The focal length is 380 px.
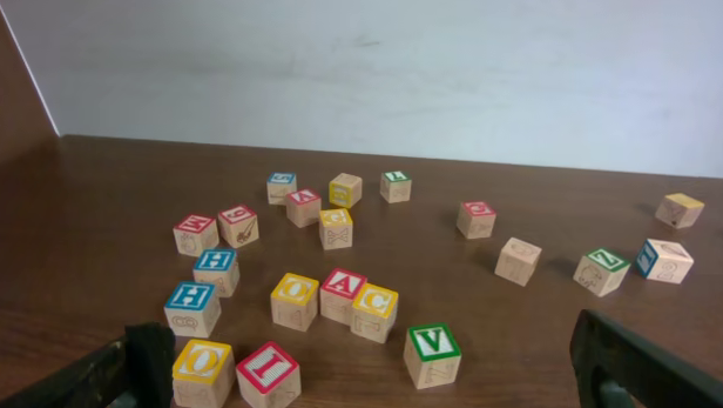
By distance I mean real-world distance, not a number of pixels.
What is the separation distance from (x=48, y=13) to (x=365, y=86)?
1.550ft

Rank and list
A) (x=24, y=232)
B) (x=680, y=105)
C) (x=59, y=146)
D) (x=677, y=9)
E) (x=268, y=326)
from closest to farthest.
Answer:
(x=268, y=326) → (x=24, y=232) → (x=677, y=9) → (x=680, y=105) → (x=59, y=146)

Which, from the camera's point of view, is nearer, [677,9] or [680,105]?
[677,9]

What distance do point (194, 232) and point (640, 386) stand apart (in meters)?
0.368

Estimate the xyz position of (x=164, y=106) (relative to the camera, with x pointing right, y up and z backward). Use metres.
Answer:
(-0.316, 0.156, -0.608)

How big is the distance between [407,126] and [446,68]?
10.1 centimetres

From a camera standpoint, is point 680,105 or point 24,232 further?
point 680,105

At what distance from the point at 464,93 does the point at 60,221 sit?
0.543 meters

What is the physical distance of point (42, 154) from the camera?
0.574 metres

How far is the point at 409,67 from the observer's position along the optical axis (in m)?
0.552

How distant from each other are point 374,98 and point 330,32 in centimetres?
11.2

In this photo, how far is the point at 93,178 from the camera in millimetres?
517

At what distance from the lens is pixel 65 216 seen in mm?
433

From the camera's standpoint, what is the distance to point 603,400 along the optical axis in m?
0.081

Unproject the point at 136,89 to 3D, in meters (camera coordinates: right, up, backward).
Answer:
(-0.355, 0.180, -0.598)

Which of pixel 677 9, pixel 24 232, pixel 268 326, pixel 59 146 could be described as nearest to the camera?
pixel 268 326

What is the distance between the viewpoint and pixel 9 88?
0.564 m

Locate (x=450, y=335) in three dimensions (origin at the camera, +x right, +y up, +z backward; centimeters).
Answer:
(6.4, -9.5, -27.4)

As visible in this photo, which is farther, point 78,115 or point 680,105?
point 78,115

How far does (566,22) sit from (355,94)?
303 mm

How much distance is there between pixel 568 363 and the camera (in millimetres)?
292

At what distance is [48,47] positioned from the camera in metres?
0.574

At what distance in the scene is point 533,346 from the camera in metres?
0.305
